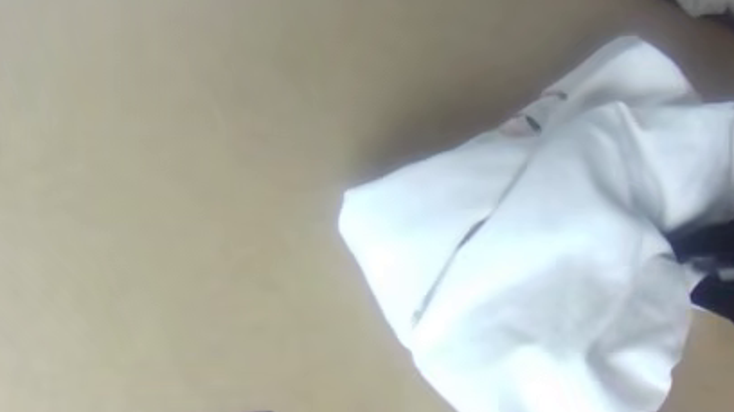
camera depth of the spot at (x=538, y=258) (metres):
0.262
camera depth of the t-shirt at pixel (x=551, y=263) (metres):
0.261
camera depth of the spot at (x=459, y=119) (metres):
0.372
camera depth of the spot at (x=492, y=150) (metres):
0.295
